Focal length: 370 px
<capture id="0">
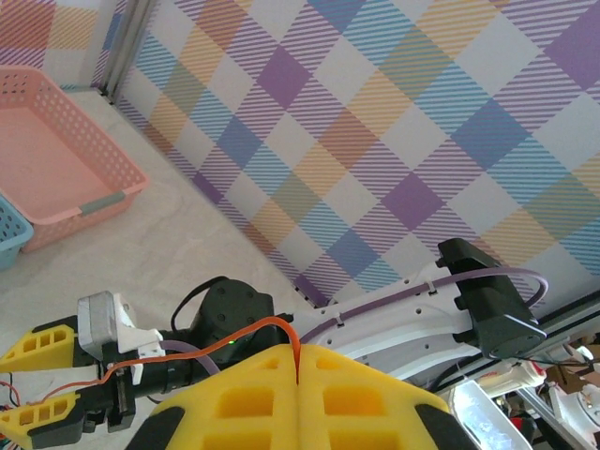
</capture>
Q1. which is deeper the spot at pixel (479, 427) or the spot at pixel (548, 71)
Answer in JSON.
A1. {"estimate": "spot at pixel (479, 427)"}

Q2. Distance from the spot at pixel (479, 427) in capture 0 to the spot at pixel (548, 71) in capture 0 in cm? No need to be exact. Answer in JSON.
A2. {"estimate_cm": 68}

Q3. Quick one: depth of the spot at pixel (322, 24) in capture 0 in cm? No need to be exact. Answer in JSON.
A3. {"estimate_cm": 66}

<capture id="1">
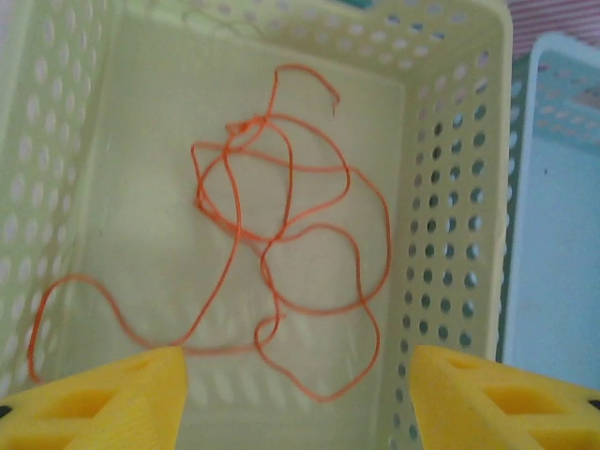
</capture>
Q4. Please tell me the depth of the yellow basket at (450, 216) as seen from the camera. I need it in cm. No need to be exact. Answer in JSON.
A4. {"estimate_cm": 20}

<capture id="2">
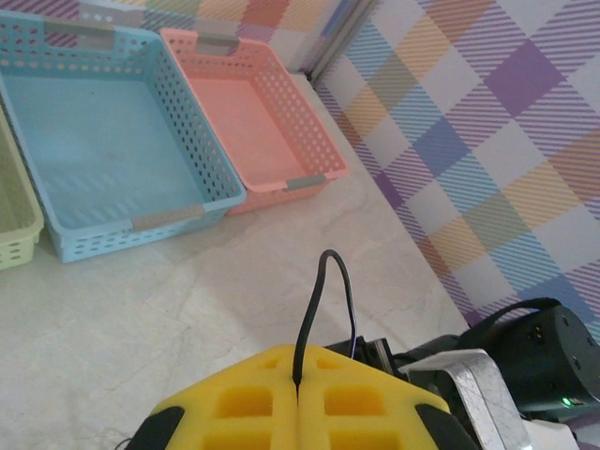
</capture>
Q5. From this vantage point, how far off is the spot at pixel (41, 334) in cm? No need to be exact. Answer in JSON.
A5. {"estimate_cm": 35}

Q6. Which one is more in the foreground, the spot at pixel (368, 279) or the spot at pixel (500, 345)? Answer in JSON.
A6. {"estimate": "spot at pixel (500, 345)"}

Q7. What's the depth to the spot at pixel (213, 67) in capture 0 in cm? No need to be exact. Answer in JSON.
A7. {"estimate_cm": 78}

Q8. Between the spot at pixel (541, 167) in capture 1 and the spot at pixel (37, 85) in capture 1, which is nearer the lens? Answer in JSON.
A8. {"estimate": "spot at pixel (37, 85) in capture 1"}

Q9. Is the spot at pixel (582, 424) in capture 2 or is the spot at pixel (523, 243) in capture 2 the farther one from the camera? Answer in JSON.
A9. {"estimate": "spot at pixel (523, 243) in capture 2"}

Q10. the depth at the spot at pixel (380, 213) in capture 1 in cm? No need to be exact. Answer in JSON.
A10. {"estimate_cm": 24}

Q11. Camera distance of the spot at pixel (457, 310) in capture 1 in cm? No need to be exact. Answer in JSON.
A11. {"estimate_cm": 19}

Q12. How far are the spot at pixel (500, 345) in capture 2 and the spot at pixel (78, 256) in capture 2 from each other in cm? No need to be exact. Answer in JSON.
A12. {"estimate_cm": 39}

